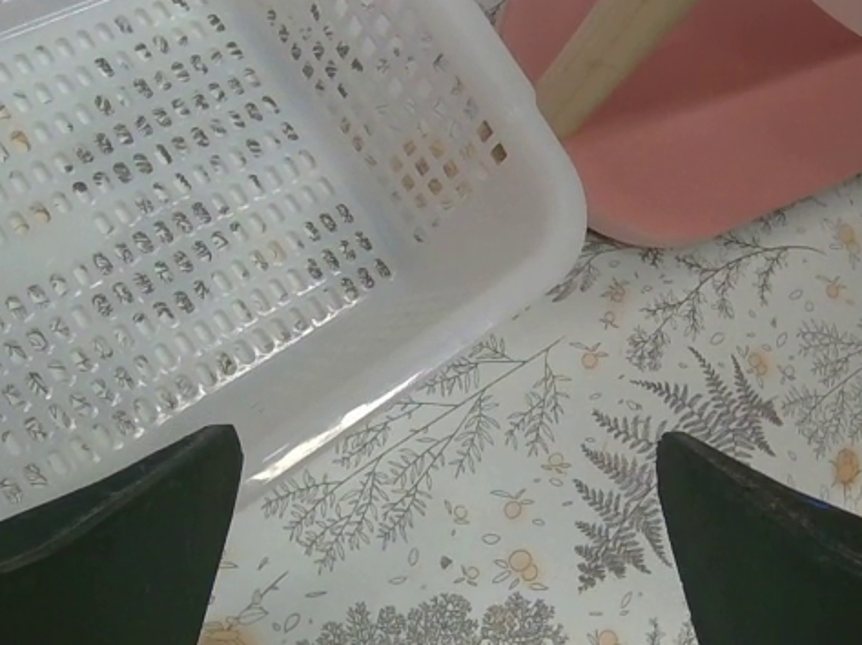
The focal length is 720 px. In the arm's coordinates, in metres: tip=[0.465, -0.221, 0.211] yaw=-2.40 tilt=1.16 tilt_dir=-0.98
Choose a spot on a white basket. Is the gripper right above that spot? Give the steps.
White basket: at (225, 170)
Where the gripper would land: (317, 502)
Offset right in the picture ~ -0.053 m
Offset up in the picture ~ 0.150 m
Picture right, in the arm's axes = (cos(yaw), sin(yaw)) = (cos(-2.40), sin(-2.40)) = (-0.737, -0.675)
Picture up, in the arm's axes = (-sin(yaw), cos(yaw)) = (0.675, -0.737)
Move = offset right * picture right + offset up * picture up = -0.053 * (-0.737, -0.675) + 0.150 * (0.675, -0.737) = (0.140, -0.075) m
Target = tip + move = (0.465, -0.221) + (0.140, -0.075) = (0.605, -0.296) m
Distance to move = sqrt(0.140**2 + (-0.075)**2) = 0.159 m
Lined up (within 0.02 m)? 0.159 >= 0.02, so no
